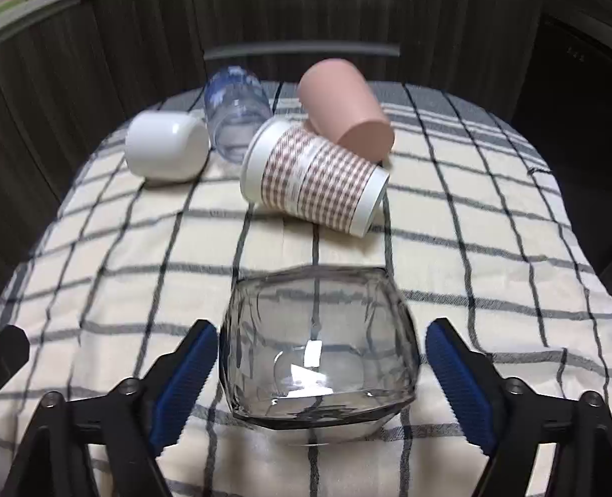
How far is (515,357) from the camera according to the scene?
15.9cm

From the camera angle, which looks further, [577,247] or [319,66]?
[319,66]

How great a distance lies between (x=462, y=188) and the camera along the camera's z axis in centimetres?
25.9

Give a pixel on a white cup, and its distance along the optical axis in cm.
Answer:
(167, 145), 24.1 cm

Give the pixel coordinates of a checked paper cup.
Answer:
(317, 180)

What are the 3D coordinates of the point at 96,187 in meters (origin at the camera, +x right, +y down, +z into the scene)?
(-0.243, -0.069, 0.292)

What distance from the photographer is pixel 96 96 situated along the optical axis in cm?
77.5

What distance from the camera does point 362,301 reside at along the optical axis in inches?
3.89

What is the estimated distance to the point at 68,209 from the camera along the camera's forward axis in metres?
0.274

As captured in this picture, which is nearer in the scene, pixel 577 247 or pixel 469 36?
pixel 577 247

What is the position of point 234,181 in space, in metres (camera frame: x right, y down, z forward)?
(-0.067, -0.062, 0.279)

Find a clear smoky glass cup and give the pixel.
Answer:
(320,350)

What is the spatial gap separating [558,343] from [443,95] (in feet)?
1.230

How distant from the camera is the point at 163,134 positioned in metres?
0.239

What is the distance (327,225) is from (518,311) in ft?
0.526

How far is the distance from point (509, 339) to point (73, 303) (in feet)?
1.088

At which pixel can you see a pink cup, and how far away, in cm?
(347, 115), 24.6 cm

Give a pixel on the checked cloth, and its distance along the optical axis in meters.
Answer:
[492,217], 0.236 meters

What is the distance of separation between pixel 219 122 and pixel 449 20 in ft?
2.586

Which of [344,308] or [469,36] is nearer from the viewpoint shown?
[344,308]

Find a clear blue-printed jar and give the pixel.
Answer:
[237,117]

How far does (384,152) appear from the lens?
268mm

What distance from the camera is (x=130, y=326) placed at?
190 millimetres
